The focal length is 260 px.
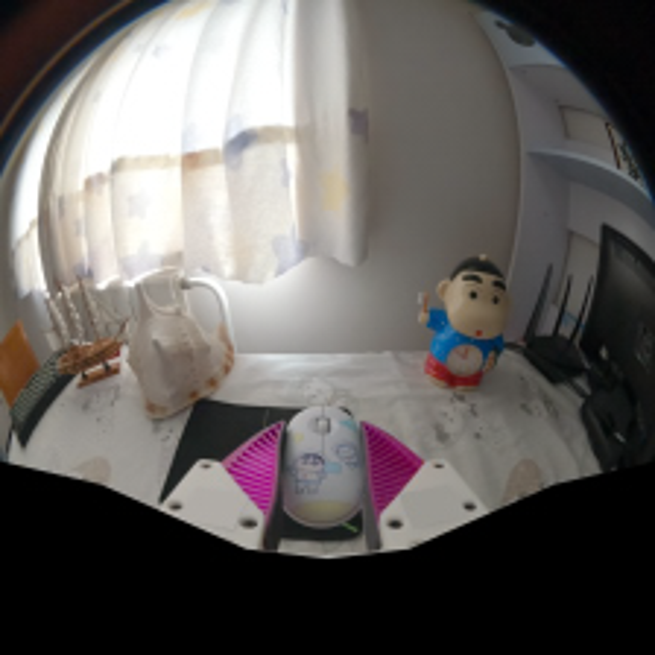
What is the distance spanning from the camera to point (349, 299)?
0.715 metres

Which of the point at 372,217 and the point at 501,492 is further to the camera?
the point at 372,217

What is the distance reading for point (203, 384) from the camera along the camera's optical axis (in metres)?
0.383

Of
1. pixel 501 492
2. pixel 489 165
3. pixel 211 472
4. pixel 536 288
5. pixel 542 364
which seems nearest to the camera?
pixel 211 472

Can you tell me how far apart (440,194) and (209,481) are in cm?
71.4

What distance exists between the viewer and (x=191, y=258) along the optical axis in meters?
0.562

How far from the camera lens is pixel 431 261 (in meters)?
0.649

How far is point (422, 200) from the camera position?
57.2 centimetres

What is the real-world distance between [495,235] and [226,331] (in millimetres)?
747

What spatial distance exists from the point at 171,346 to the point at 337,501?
32.1cm

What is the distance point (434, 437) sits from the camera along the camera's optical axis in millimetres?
324

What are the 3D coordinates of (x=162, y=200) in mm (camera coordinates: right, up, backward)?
(-444, 338, -513)

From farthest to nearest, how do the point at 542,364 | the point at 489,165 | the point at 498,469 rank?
1. the point at 489,165
2. the point at 542,364
3. the point at 498,469

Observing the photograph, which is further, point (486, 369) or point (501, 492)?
point (486, 369)

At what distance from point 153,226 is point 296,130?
450mm

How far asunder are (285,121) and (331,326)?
566 millimetres

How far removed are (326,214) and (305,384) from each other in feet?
1.250

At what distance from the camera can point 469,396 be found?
15.25 inches

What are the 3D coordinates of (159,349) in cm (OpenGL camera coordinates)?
(-23.1, -3.2, -29.4)

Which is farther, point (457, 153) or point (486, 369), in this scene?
point (457, 153)

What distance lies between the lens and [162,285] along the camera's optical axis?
558mm

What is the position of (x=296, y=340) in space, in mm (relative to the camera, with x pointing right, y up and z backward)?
(-96, -44, -785)

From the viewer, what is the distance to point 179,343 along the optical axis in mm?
336
